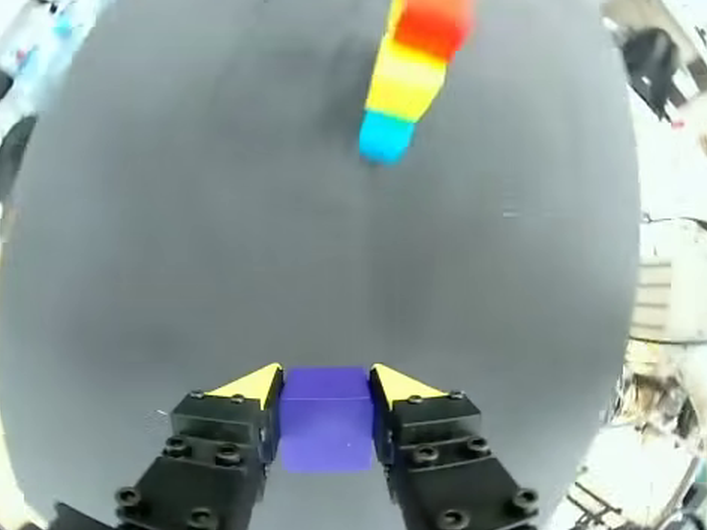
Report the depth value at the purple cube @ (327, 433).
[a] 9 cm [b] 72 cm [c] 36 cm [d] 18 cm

[a] 9 cm

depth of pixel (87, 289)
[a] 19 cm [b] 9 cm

[a] 19 cm

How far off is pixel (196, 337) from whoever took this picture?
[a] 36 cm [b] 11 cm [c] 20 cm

[c] 20 cm

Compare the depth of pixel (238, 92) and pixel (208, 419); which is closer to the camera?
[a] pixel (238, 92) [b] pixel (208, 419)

[b] pixel (208, 419)

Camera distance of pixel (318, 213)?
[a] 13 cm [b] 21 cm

[b] 21 cm

